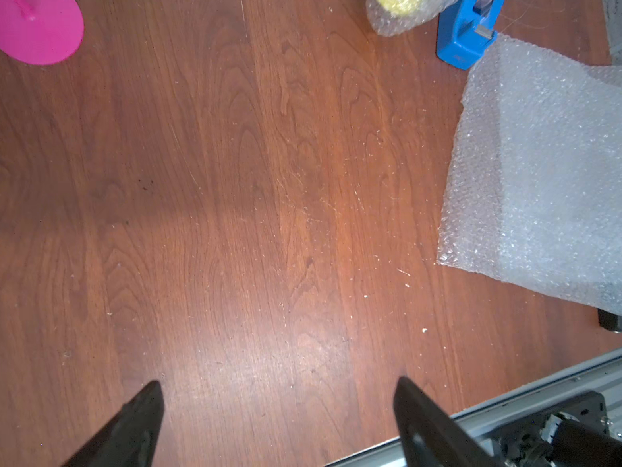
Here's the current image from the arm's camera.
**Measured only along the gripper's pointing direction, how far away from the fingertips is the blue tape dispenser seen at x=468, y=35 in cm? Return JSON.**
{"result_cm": 31.1}

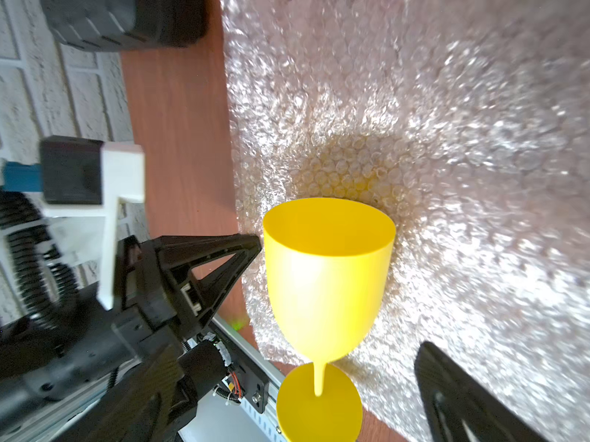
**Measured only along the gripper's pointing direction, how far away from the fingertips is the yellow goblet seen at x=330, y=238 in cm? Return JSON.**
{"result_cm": 4.8}

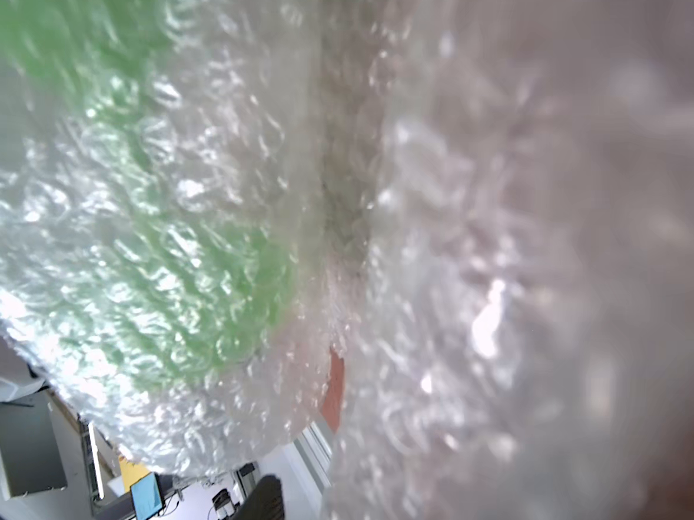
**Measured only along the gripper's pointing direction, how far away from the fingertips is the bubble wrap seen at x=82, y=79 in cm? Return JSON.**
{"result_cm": 0.9}

